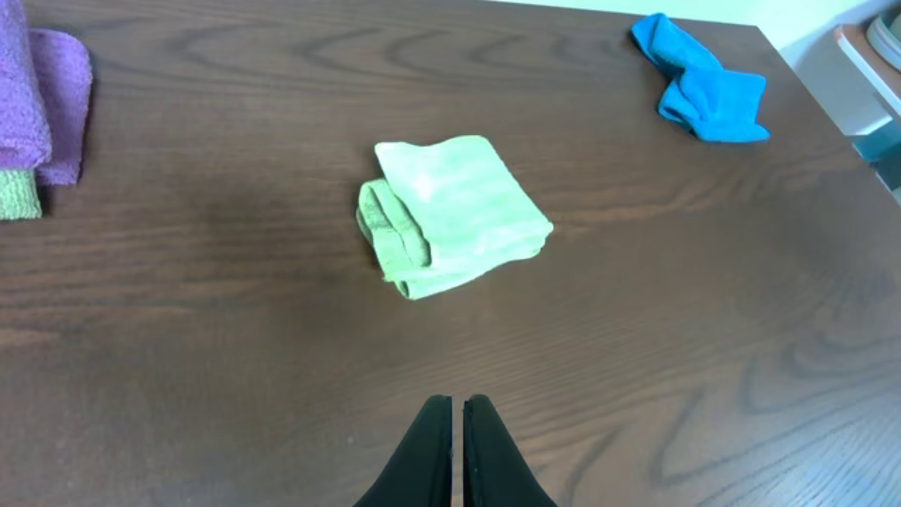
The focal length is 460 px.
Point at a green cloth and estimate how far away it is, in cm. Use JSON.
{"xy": [452, 220], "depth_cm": 36.1}
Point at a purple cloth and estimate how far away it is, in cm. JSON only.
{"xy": [61, 57], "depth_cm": 33.4}
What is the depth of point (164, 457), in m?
0.27
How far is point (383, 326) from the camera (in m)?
0.35
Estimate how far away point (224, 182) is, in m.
0.36
